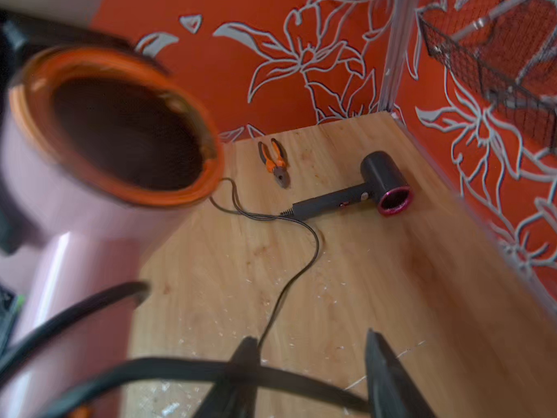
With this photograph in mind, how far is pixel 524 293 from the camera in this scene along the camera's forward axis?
41.9cm

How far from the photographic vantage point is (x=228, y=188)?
63.6 cm

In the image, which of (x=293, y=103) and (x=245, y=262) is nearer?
(x=245, y=262)

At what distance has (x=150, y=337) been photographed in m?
0.464

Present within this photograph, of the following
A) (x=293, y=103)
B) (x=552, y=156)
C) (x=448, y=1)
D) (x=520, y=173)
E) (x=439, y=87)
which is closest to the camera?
(x=552, y=156)

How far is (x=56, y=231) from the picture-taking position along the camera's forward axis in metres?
0.124

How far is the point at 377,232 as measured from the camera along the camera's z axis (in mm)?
524

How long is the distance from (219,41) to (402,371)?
673mm

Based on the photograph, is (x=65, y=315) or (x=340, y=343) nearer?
(x=65, y=315)

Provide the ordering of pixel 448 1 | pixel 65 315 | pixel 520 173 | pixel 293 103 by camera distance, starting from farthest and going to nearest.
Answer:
pixel 293 103 > pixel 448 1 > pixel 520 173 > pixel 65 315

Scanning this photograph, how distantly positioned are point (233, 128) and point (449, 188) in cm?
56.3

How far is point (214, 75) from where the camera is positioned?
65.3 cm

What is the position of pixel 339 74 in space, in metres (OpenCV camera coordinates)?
(0.167, -0.338, 0.704)

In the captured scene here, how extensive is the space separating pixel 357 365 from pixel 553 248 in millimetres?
363

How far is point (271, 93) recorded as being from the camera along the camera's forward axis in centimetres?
70.7

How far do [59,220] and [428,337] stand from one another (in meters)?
0.460

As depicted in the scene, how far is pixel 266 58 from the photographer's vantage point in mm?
645

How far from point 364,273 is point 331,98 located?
485 mm

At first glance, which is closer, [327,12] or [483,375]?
[483,375]

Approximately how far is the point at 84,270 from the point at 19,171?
0.134 ft

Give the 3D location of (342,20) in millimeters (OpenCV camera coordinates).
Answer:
(153, -415, 610)

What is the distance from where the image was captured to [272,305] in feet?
1.530

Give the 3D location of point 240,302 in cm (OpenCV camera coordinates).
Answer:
(-6.0, 14.4, 47.6)
